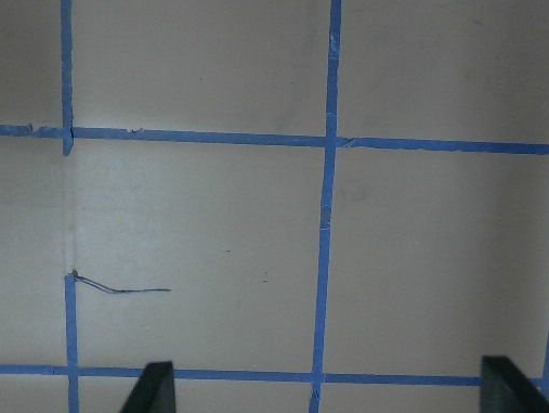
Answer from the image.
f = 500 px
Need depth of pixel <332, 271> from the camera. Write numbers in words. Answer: Fifty centimetres
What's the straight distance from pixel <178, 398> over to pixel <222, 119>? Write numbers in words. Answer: Twenty-nine centimetres
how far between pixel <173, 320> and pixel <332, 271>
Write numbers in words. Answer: Seventeen centimetres
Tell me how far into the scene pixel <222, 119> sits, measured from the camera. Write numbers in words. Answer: Forty-seven centimetres
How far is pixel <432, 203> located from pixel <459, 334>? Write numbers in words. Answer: Fourteen centimetres
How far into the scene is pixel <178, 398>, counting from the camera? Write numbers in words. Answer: Fifty-three centimetres
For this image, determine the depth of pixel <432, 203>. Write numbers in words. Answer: Forty-nine centimetres
